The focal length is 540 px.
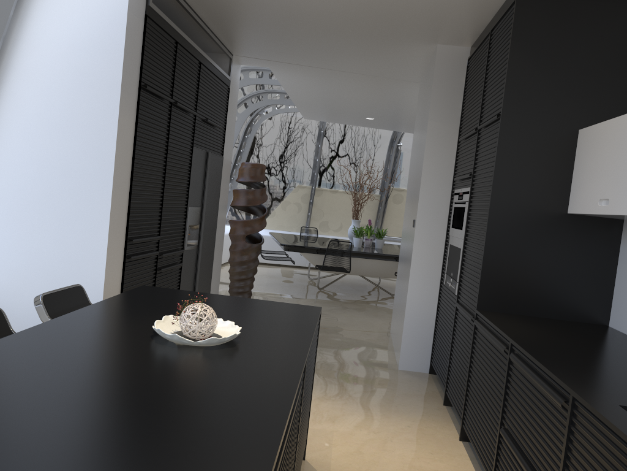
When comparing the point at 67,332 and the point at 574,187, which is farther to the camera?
the point at 574,187

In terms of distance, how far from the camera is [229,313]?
8.37 ft

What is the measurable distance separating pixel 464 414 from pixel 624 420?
188 centimetres

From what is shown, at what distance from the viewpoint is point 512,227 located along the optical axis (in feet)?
11.1

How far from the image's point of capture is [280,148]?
1124 centimetres

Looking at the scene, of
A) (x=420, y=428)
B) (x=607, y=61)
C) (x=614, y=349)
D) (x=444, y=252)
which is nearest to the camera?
(x=614, y=349)

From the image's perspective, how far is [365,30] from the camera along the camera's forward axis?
15.1 ft

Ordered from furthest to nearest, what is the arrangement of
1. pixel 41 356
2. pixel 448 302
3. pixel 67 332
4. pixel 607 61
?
pixel 448 302, pixel 607 61, pixel 67 332, pixel 41 356

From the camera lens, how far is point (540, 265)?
11.1 feet

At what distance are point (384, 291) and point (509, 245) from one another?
5823 millimetres

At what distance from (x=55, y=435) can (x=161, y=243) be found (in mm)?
3329

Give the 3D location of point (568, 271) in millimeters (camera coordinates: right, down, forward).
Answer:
(1588, 223, 3381)

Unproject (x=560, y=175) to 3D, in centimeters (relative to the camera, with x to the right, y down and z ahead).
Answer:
(153, -37, 335)

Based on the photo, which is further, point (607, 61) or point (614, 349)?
point (607, 61)

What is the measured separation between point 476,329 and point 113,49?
2.89m

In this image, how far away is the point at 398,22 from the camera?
4.30 metres

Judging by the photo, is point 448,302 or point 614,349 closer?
point 614,349

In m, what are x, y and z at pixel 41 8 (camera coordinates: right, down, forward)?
(-1.74, -1.45, 3.47)

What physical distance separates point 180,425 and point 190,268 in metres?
4.03

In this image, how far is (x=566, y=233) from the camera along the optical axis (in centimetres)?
337

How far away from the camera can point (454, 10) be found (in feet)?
12.9

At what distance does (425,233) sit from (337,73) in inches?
94.7

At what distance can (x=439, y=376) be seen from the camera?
4434mm
